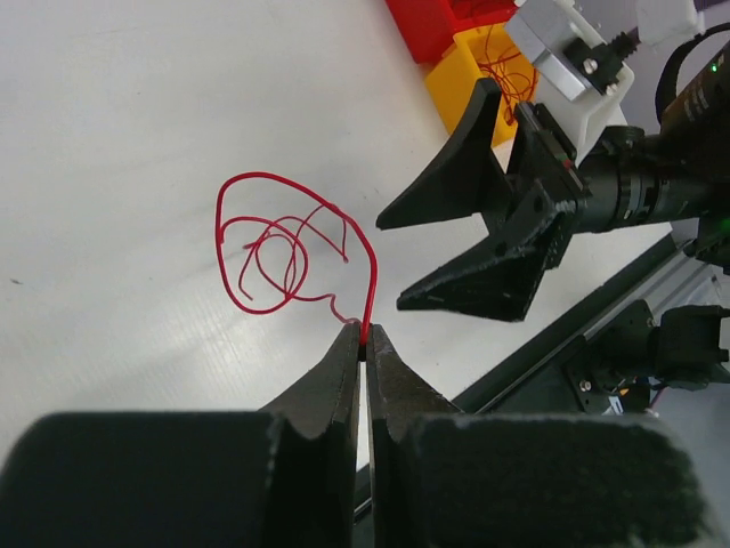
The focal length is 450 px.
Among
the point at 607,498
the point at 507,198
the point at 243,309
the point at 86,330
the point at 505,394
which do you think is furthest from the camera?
the point at 505,394

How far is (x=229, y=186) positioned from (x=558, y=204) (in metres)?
0.29

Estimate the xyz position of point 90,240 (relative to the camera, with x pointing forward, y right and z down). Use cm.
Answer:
(34.7, -21.7, -3.2)

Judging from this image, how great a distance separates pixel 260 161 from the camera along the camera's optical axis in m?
0.42

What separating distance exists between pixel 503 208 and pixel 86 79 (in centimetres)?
34.7

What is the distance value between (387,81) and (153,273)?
12.74 inches

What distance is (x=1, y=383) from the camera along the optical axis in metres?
0.31

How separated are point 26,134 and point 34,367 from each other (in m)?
0.18

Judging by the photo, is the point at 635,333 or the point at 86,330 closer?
the point at 86,330

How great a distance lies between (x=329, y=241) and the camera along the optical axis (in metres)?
0.44

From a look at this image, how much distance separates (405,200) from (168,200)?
204 mm

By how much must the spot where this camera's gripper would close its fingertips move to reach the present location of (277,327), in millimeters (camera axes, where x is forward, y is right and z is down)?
(254, -80, 24)

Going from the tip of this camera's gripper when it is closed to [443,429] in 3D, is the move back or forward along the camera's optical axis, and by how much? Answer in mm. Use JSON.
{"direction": "back", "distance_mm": 117}

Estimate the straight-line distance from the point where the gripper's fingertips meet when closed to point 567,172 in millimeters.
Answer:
140

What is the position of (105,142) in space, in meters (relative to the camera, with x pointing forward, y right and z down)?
(0.362, -0.214, -0.113)

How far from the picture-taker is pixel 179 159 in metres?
0.39

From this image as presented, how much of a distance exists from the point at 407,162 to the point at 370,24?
16.3 centimetres

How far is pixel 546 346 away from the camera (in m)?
0.55

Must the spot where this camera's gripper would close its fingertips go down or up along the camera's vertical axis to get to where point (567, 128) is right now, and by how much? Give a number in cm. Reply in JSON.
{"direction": "up", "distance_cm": 9.7}

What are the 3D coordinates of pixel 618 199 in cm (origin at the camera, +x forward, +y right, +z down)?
(25.7, 14.5, -4.7)

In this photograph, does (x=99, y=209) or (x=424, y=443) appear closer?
(x=424, y=443)

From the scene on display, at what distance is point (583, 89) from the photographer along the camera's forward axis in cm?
20.5

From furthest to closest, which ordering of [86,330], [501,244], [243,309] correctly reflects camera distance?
[243,309] > [86,330] > [501,244]

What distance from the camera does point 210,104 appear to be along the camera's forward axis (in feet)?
1.33

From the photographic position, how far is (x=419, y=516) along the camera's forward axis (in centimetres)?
3.1

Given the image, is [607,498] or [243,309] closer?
[607,498]

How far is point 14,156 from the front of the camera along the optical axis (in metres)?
0.33
